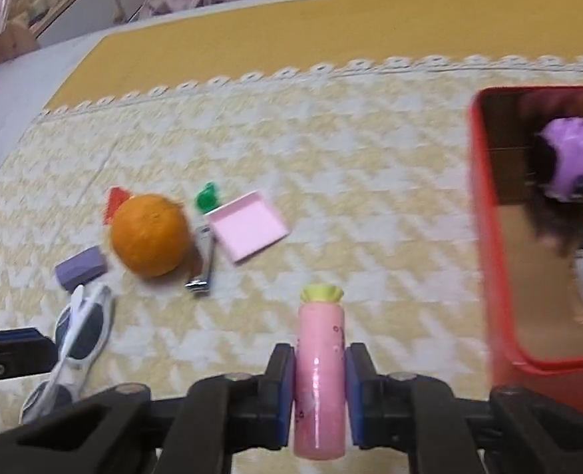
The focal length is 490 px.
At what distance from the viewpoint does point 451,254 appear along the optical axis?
11.14 inches

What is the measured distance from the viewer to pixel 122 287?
33.0 cm

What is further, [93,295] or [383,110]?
[383,110]

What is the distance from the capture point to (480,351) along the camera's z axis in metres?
0.241

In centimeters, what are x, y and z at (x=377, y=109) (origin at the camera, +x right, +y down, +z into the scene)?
(6.8, -10.2, 38.5)

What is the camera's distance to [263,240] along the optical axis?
32.0cm

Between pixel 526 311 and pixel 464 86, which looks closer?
pixel 526 311

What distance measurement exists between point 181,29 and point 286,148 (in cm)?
31.2

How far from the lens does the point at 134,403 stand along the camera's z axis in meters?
0.084

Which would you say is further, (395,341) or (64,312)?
(64,312)

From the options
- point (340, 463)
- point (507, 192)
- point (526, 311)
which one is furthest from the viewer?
point (507, 192)

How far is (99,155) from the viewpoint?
44.0cm

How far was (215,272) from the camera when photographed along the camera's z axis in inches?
12.52

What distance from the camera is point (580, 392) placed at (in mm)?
181

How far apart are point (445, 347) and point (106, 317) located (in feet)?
0.700

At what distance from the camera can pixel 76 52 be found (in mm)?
650

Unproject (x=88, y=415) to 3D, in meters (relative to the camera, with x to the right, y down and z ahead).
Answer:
(-0.037, 0.032, 0.080)

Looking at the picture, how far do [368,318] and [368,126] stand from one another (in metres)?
0.167

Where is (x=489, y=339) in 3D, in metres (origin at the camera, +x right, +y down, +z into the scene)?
(0.100, 0.052, 0.233)

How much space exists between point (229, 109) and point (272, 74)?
0.192ft

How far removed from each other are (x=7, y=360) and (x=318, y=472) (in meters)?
0.155

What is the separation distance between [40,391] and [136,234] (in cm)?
12.3

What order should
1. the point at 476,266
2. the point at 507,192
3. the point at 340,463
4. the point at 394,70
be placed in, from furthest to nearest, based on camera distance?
the point at 394,70, the point at 507,192, the point at 476,266, the point at 340,463
